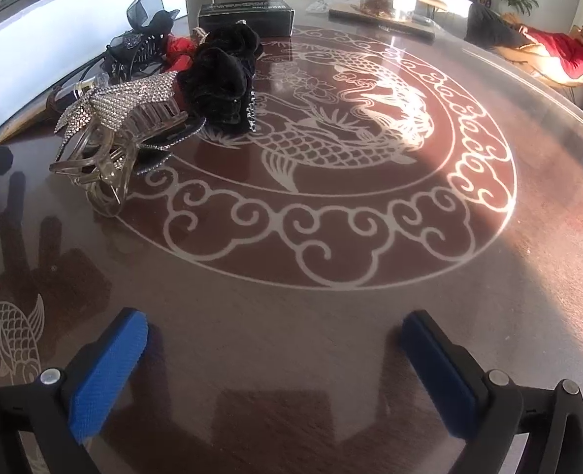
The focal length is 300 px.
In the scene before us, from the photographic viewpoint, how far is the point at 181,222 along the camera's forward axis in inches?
5.55

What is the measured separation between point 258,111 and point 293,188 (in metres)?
0.076

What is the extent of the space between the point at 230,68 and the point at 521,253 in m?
0.197

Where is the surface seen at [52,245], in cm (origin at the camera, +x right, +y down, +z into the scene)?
(-13.0, 0.6, 12.9)

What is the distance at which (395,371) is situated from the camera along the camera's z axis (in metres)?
0.108

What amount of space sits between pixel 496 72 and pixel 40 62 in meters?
0.573

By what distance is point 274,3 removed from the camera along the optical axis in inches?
10.77

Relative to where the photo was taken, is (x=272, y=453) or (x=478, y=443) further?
(x=272, y=453)

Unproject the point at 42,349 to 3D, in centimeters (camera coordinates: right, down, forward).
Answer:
(-11.4, 5.4, 9.8)

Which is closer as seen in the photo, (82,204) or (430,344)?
(430,344)

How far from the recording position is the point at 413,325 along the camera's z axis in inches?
4.13

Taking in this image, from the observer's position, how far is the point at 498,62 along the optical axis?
337mm

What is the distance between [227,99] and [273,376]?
0.143 meters

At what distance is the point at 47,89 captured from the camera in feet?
0.762

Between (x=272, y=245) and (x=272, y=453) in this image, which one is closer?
(x=272, y=453)

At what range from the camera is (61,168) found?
116 millimetres

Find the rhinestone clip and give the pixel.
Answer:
(119, 131)

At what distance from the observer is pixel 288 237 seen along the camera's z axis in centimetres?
14.0
